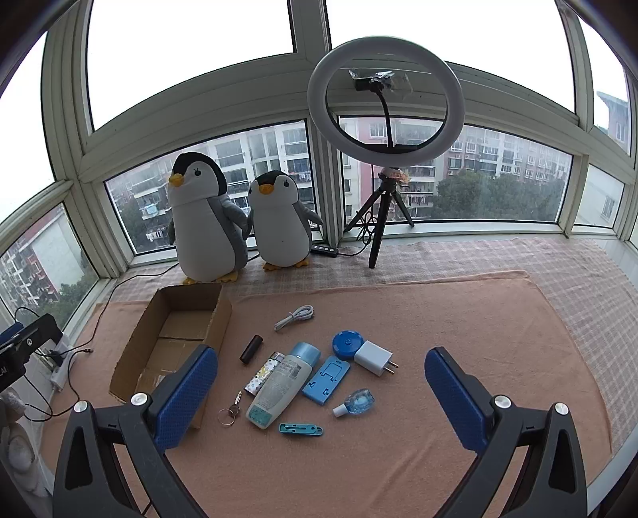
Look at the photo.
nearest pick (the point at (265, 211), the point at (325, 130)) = point at (325, 130)
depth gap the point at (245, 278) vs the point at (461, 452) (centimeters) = 29.9
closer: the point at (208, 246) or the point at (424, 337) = point at (424, 337)
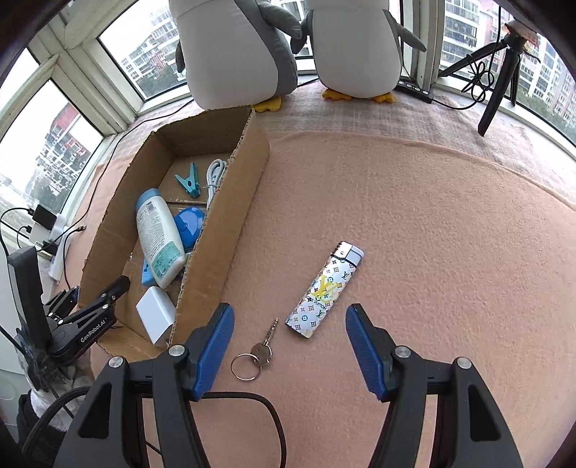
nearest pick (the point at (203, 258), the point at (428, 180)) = point at (203, 258)
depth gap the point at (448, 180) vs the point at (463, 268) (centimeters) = 3.4
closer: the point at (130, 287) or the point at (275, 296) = point at (275, 296)
